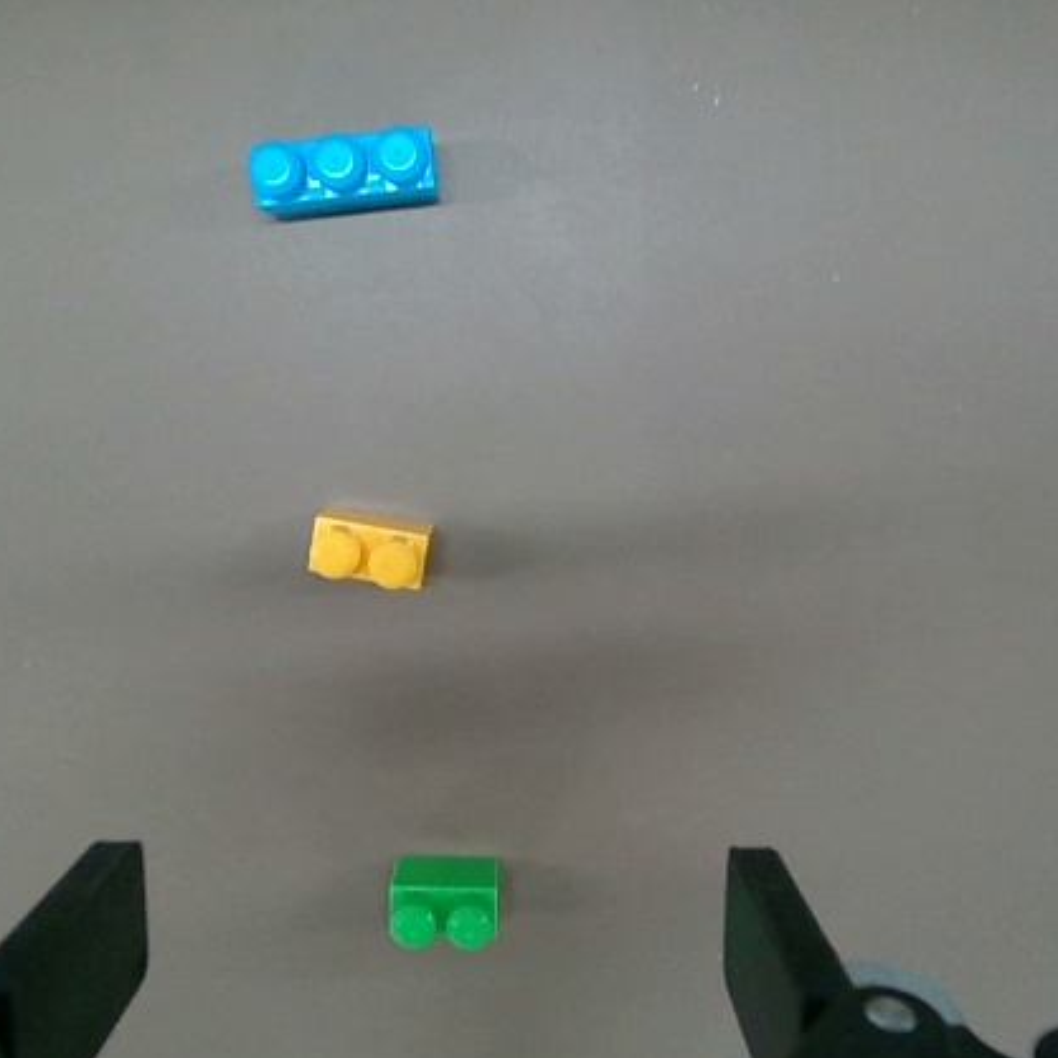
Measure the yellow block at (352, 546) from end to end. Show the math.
Actual span ≈ 6.0 cm
Edge pixels: (313, 541), (424, 557)
Span in pixels = sqrt((424 - 313)^2 + (557 - 541)^2) = 112 px
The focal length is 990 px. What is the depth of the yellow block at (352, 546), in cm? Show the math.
Distance from the camera = focal length * actual span / span in pixels = 990 * 6.0 / 112 = 53.0 cm
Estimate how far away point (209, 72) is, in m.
0.537
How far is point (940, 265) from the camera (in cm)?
55.3
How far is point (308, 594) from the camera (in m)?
0.579
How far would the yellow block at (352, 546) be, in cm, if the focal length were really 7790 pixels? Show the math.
Distance from the camera = focal length * actual span / span in pixels = 7790 * 6.0 / 112 = 417.3 cm
